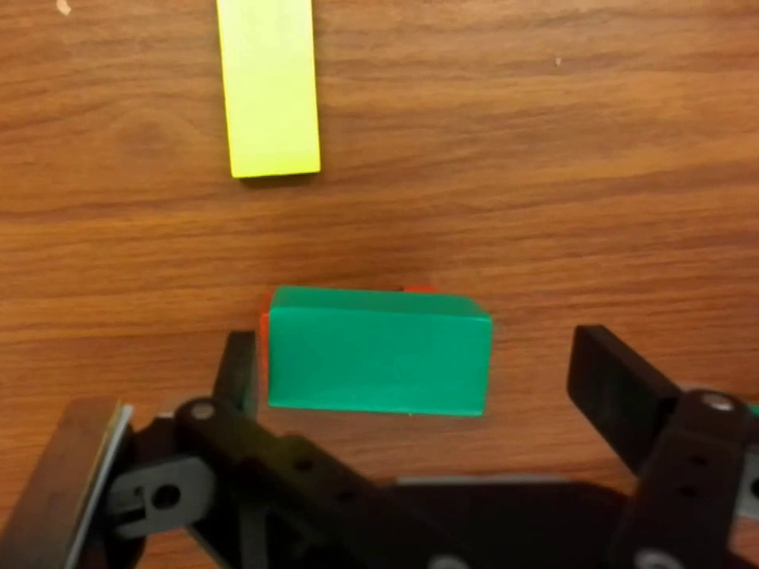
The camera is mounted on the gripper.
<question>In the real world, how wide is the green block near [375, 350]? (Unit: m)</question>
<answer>0.034 m</answer>
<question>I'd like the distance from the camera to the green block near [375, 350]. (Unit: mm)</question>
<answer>158 mm</answer>
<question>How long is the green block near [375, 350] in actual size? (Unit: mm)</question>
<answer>60 mm</answer>
